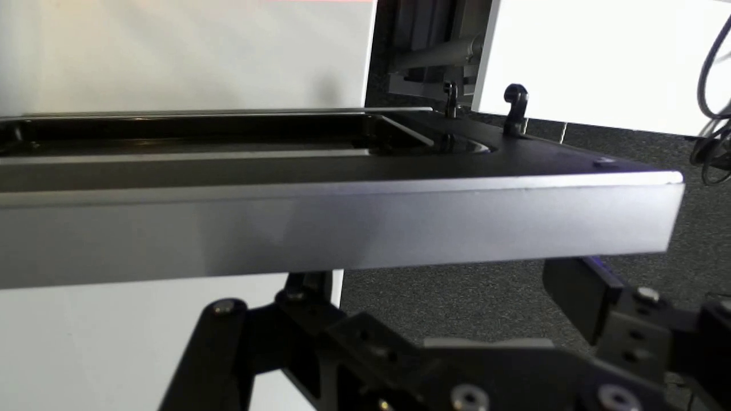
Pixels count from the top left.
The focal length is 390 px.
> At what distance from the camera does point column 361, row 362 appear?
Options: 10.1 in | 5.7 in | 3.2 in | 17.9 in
3.2 in
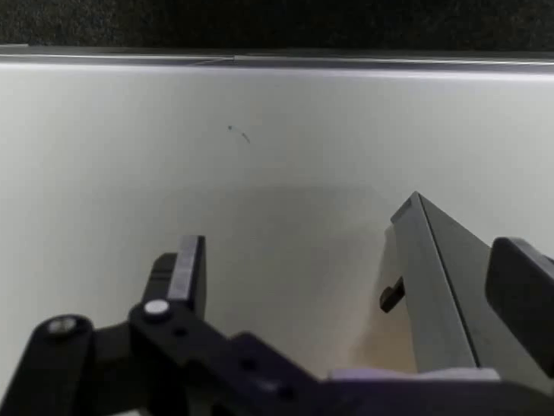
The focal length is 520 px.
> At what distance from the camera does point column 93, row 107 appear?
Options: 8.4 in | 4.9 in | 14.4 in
14.4 in
